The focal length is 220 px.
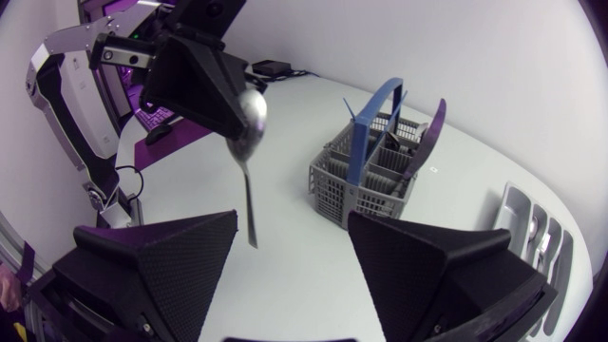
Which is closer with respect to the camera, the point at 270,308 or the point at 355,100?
the point at 270,308

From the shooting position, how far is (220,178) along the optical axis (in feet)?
1.644

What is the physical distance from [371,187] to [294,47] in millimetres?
996

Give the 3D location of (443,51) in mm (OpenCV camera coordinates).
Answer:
(462, -339, 495)

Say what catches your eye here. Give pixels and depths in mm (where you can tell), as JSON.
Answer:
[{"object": "blue handle", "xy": [375, 113], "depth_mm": 239}, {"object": "knife", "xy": [429, 131], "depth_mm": 240}, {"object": "spoon", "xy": [253, 118], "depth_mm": 111}, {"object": "basket", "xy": [366, 176]}]

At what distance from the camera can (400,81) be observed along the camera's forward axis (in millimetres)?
331

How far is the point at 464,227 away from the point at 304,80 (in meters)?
0.905

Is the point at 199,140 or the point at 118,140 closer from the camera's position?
the point at 199,140

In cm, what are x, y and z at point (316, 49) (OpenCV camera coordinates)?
(10.4, -53.3, 94.6)

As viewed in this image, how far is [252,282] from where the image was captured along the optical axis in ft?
0.976

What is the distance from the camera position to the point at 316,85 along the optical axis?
92.3 centimetres

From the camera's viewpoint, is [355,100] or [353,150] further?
[355,100]

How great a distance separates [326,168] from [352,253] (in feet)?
0.483

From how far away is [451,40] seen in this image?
1.476ft

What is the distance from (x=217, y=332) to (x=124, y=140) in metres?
0.936

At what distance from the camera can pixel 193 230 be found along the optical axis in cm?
6.5

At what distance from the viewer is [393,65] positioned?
67.5 cm

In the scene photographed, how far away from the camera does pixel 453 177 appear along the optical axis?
410 mm
